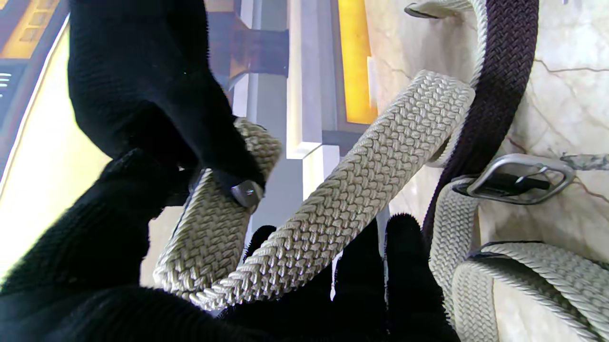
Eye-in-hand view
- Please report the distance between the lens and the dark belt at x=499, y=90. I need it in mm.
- approximately 171 millimeters
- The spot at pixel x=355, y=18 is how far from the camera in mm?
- approximately 580 millimeters
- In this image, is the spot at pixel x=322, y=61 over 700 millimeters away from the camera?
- no
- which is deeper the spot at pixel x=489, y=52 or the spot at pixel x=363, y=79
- the spot at pixel x=363, y=79
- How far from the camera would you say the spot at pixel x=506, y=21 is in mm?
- approximately 161 millimeters
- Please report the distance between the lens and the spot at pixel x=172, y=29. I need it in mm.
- approximately 100 millimeters
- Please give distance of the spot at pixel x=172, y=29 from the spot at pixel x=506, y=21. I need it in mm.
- approximately 194 millimeters
